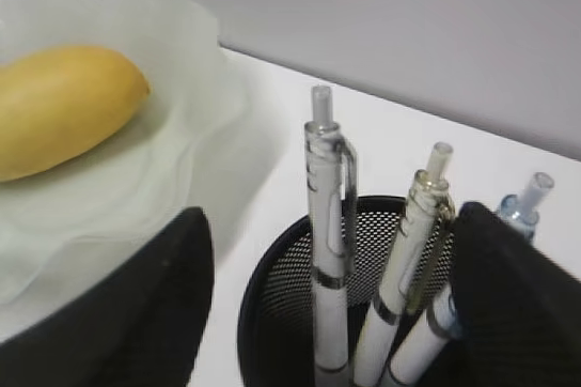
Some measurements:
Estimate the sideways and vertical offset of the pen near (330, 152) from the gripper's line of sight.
Left: 0.000 metres, up: 0.011 metres.
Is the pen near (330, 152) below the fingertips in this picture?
No.
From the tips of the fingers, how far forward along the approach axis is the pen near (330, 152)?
0.026 metres.
